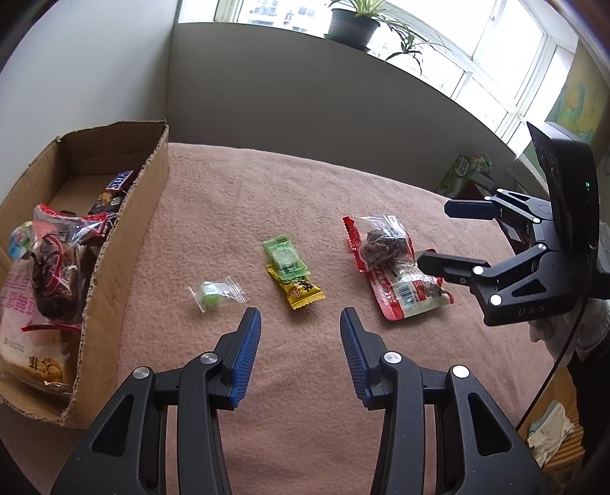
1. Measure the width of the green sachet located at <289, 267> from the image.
2.3 cm
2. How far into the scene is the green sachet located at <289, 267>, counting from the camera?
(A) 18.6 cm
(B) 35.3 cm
A
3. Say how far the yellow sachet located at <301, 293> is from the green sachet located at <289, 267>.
2.5 cm
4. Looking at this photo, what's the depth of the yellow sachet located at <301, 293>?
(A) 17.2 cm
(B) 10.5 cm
A
